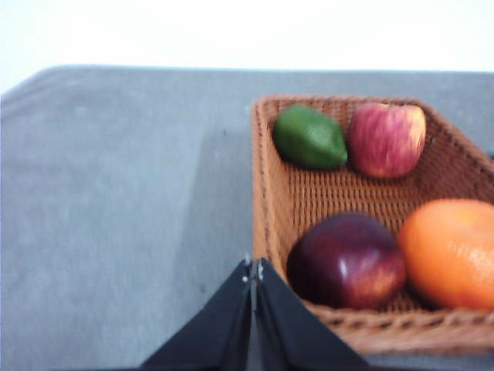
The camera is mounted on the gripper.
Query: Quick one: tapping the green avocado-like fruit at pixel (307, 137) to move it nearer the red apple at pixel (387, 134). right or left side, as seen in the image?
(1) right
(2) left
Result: (2) left
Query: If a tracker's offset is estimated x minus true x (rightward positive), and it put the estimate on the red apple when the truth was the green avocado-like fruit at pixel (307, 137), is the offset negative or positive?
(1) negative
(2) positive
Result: (2) positive
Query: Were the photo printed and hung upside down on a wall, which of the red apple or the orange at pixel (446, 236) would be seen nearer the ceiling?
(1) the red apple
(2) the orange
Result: (2) the orange
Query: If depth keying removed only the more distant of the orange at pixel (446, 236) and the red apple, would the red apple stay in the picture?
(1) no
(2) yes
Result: (1) no
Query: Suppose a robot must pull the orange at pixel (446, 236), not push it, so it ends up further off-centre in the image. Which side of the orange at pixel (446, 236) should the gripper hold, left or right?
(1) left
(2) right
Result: (2) right
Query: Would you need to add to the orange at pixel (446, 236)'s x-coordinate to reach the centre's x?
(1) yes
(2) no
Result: (2) no
